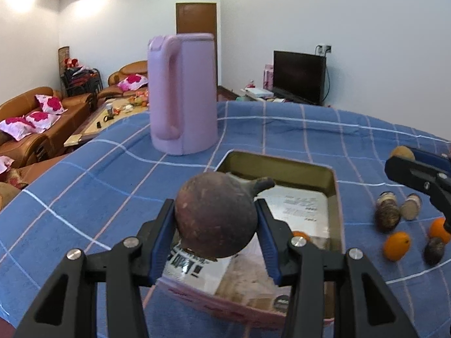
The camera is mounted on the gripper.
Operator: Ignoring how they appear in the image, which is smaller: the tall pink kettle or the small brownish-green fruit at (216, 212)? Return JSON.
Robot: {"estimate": "small brownish-green fruit"}
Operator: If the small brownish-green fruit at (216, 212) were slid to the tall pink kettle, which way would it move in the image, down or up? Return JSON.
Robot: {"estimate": "up"}
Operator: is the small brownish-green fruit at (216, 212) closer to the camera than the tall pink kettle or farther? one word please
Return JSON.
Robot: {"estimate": "closer"}
